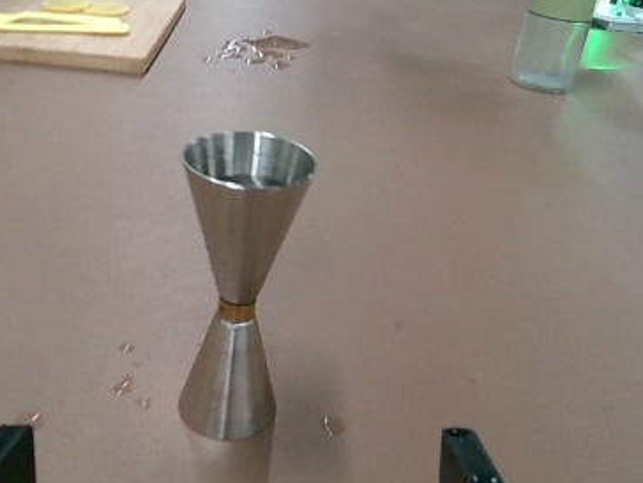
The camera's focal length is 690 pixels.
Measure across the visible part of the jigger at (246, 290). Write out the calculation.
Actual size ~ 12.3 cm
Edge pixels: (244, 438), (250, 132)
Size in pixels = sqrt((250 - 244)**2 + (438 - 132)**2) = 306 px
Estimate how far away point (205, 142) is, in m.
0.255
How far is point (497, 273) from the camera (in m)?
0.412
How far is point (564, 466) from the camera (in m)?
0.278
